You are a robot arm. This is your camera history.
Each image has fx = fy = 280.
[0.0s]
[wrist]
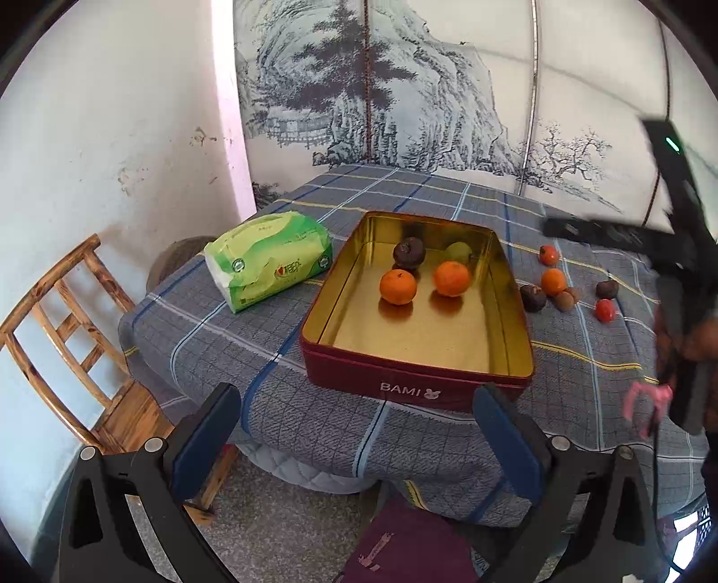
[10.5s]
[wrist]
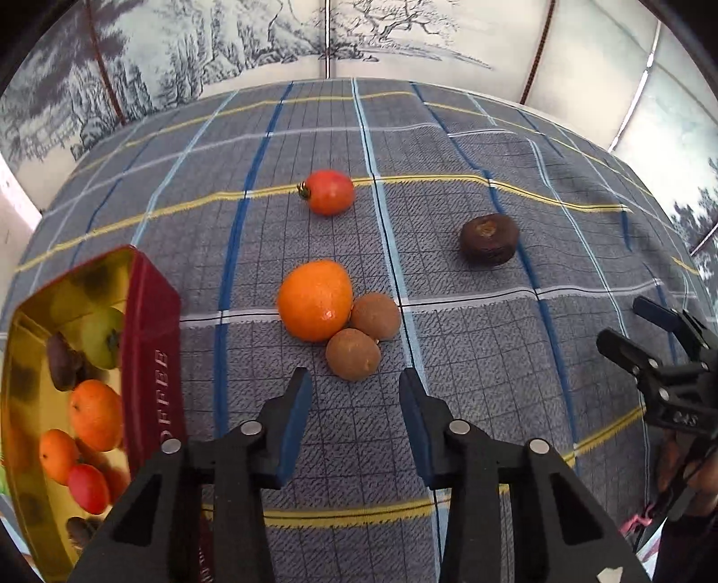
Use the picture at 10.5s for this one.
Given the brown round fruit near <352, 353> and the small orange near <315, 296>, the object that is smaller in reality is the brown round fruit.
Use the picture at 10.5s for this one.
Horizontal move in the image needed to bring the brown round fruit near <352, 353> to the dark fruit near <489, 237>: right.
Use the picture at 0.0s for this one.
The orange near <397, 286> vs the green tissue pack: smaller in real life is the orange.
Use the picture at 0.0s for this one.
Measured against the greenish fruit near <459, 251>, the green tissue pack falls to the left in the image.
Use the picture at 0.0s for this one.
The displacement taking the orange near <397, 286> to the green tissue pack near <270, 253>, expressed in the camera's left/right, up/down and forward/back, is 130 millimetres left, 35 millimetres up and 9 millimetres forward.
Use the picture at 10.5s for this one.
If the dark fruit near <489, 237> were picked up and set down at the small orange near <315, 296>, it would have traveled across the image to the left.
